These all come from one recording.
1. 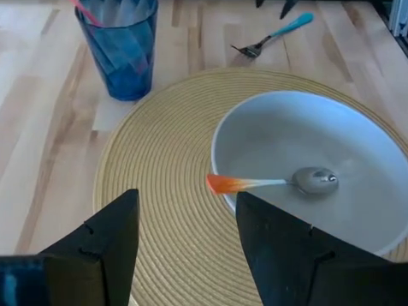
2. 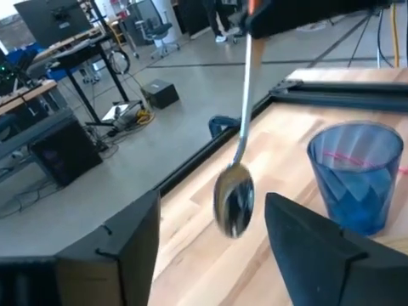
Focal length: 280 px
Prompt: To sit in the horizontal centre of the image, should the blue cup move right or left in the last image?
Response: Left.

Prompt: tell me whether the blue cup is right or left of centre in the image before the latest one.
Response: Left.

